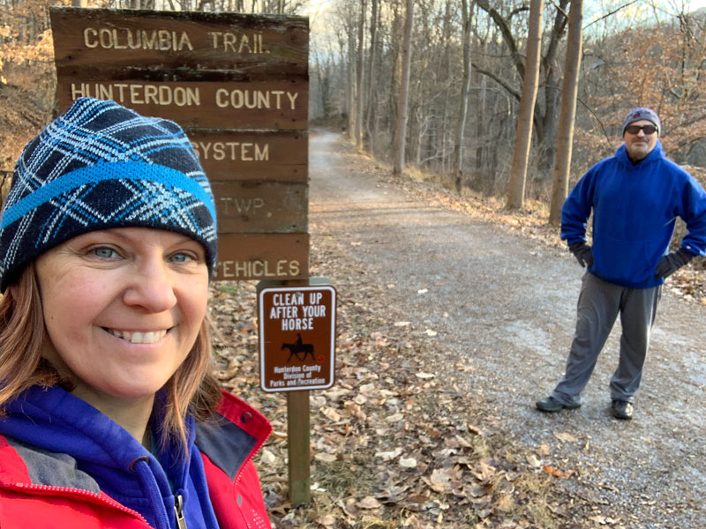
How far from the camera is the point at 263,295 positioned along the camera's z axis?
3084mm

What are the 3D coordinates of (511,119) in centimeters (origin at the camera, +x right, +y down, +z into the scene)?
(1143, -1047, 3800)

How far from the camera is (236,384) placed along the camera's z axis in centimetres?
512

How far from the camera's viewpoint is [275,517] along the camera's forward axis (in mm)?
3447

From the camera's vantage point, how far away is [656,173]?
4.11 meters

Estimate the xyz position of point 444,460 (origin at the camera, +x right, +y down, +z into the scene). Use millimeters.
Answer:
(680, 1461, 3920)

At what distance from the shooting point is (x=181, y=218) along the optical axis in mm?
1261

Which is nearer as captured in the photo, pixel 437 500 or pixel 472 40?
pixel 437 500

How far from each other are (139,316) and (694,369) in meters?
5.84

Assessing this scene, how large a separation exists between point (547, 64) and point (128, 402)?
22.1 meters

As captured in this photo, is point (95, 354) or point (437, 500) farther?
point (437, 500)

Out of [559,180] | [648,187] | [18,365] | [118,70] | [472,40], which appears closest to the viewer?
[18,365]

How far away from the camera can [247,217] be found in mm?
3053

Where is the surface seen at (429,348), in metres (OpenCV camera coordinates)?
(0.87, 0.96, 6.00)

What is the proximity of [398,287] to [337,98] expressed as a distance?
6719cm

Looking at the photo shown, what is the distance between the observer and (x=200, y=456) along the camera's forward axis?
1.52 metres

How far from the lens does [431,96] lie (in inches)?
1576

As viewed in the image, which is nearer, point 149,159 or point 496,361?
point 149,159

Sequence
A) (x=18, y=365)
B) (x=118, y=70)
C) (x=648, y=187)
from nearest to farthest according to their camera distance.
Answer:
(x=18, y=365), (x=118, y=70), (x=648, y=187)

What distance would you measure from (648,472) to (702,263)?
22.9 feet

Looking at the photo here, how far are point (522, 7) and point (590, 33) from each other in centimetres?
772

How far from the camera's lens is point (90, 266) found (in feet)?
3.80

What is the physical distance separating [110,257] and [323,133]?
5776 centimetres
